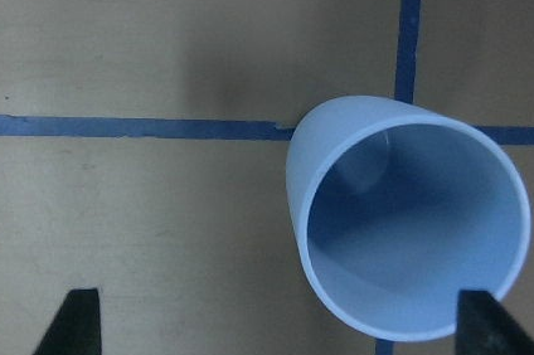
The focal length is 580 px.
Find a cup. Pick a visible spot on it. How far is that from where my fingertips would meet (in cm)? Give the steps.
Where the fingertips would meet: pixel (274, 303), depth ≈ 16.0 cm
Cup: pixel (411, 210), depth ≈ 27.2 cm
Ahead = object depth - fingertip depth = 27.2 - 16.0 = 11.2 cm
Right of the fingertips ≈ 7.3 cm
Down from the fingertips ≈ -0.3 cm
Total distance = √(ahead² + right² + down²) = √(11.2² + 7.3² + (-0.3)²) = 13.4 cm
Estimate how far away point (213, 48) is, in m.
0.289
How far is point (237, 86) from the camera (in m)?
0.293
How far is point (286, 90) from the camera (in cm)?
29.4
